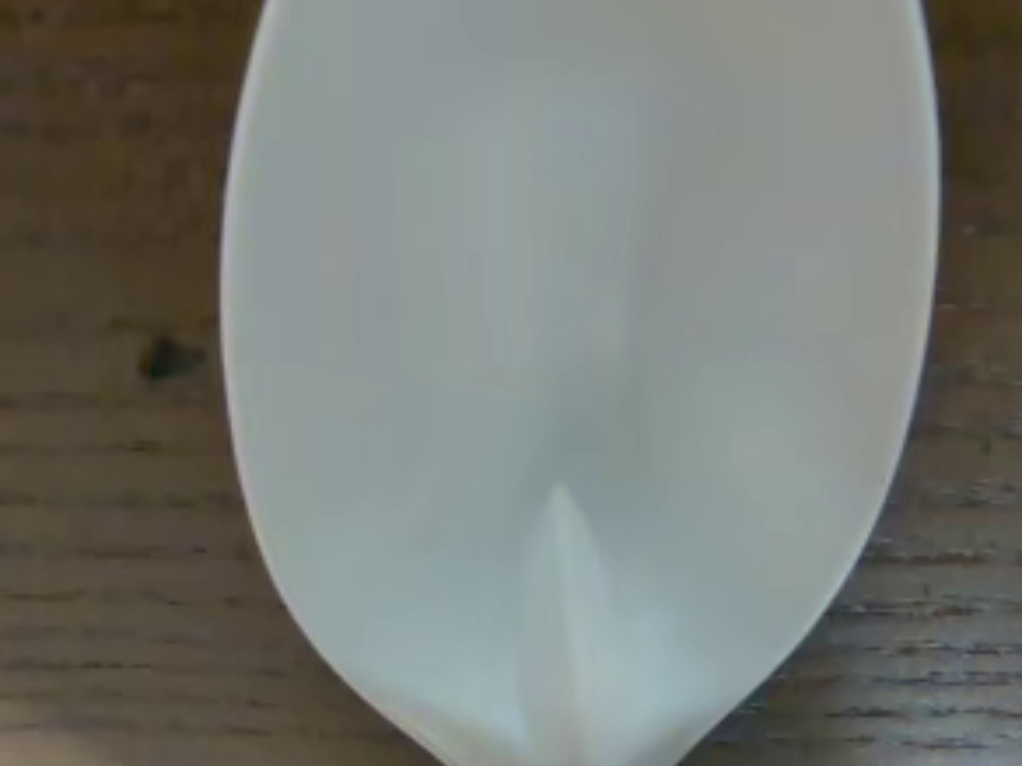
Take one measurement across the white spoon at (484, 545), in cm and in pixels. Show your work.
Real span ≈ 4.0 cm
Edge pixels: (264, 545), (859, 545)
Apparent span = 859 − 264 = 595 px
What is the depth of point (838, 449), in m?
0.07
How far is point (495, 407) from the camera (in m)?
0.07
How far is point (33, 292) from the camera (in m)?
0.07
